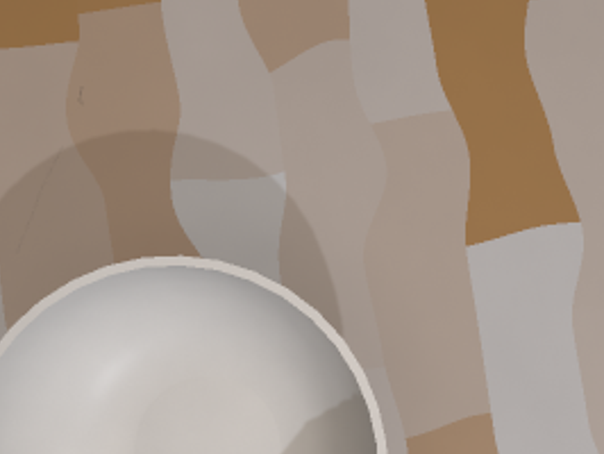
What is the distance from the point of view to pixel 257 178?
29.6 cm

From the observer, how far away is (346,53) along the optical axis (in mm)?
295

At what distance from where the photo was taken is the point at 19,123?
0.31 metres

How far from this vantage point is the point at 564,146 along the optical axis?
278 mm

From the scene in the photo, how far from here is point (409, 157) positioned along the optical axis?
287 millimetres

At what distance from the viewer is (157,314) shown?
0.28 metres
